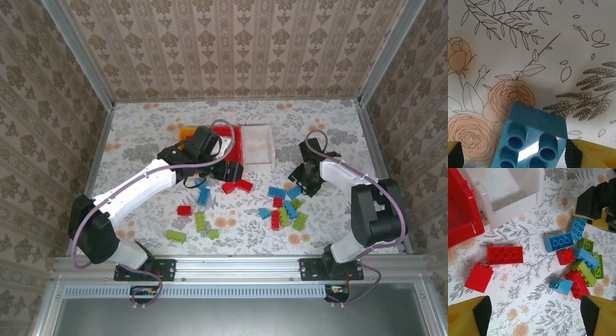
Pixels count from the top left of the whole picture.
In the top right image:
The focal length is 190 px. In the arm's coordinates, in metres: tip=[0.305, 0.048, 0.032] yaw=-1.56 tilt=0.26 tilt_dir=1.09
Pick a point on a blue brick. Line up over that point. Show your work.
Blue brick: pixel (527, 152)
Spot straight below the gripper: (514, 148)
Offset right in the picture ≈ 0.006 m
Offset up in the picture ≈ -0.004 m
Picture right, in the arm's axes = (cos(yaw), sin(yaw)) = (cos(-1.56), sin(-1.56)) = (0.011, -1.000)
Picture up, in the arm's axes = (-sin(yaw), cos(yaw)) = (1.000, 0.011)
Move = offset right × picture right + offset up × picture up = 0.006 × (0.011, -1.000) + (-0.004) × (1.000, 0.011) = (-0.004, -0.006) m
New position = tip + move = (0.305, 0.048) + (-0.004, -0.006) = (0.301, 0.042) m
Distance to move = √((-0.004)² + (-0.006)²) = 0.007 m
Lined up to begin with (within 0.02 m)? 0.007 < 0.02, so yes
